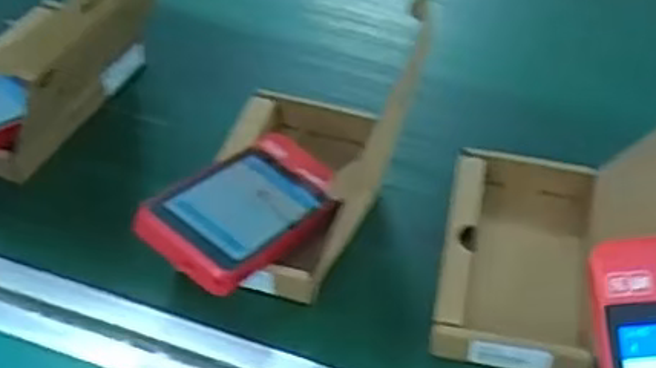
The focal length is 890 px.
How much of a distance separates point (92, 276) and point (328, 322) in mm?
139

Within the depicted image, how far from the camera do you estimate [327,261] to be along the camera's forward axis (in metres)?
0.473

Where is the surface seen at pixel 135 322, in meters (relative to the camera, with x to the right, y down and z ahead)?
(-0.106, 0.077, 0.495)

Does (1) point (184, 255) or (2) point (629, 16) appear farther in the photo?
(2) point (629, 16)

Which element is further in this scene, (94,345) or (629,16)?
(629,16)

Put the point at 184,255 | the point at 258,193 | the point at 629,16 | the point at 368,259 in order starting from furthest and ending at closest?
the point at 629,16, the point at 368,259, the point at 258,193, the point at 184,255

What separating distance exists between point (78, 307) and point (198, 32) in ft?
1.218

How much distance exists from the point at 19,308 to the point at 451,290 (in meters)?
0.240

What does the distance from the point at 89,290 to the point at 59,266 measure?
0.028m

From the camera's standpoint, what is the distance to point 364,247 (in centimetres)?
56.3

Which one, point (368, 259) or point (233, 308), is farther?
point (368, 259)

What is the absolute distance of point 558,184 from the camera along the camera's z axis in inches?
21.39

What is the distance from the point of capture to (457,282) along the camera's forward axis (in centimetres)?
46.9

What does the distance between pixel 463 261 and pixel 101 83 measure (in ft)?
0.913

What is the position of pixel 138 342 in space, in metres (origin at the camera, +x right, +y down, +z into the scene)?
(-0.102, 0.086, 0.484)

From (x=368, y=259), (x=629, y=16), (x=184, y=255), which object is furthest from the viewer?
(x=629, y=16)

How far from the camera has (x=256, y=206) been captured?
19.27 inches

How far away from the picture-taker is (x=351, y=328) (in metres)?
0.498

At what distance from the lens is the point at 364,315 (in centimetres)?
50.9

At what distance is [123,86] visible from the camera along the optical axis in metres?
0.623

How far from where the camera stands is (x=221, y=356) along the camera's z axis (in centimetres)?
47.7

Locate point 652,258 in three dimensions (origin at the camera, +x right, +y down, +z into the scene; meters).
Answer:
(0.114, 0.026, 0.307)

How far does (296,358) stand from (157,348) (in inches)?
2.97
